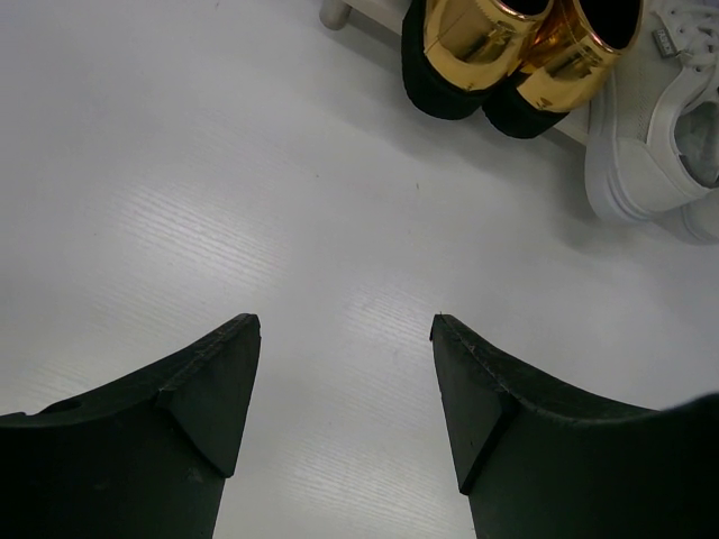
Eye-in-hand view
Along the line the hand is pointing, how far ahead of the fingertips does the gold loafer at (x=463, y=45) lie?
Ignoring sideways offset, the gold loafer at (x=463, y=45) is ahead of the fingertips along the approach axis by 201 millimetres.
For alignment with the gold loafer at (x=463, y=45), is a rightward move of the end effector required? Yes or no?
yes
Identify whether the white sneaker at (x=653, y=146) is left or right of the gripper in the image.
To line up with the white sneaker at (x=653, y=146), the gripper must shift right.
Please estimate how far the white sneaker at (x=653, y=146) lies ahead of the gripper tips along its pointing axis.
The forward distance from the fingertips along the tool axis to the white sneaker at (x=653, y=146) is 192 millimetres.
